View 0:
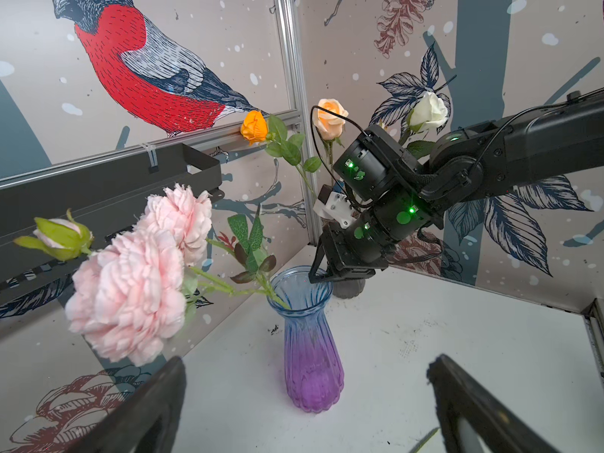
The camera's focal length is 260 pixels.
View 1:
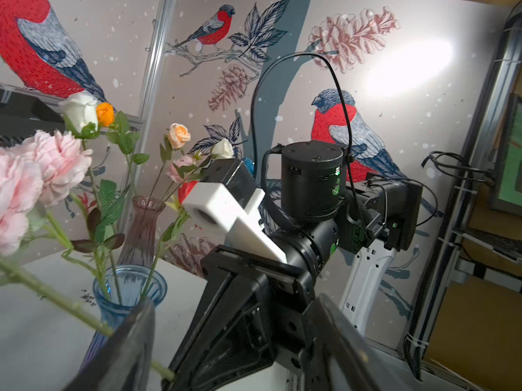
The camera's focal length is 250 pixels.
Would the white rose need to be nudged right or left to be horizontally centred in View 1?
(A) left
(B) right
(B) right
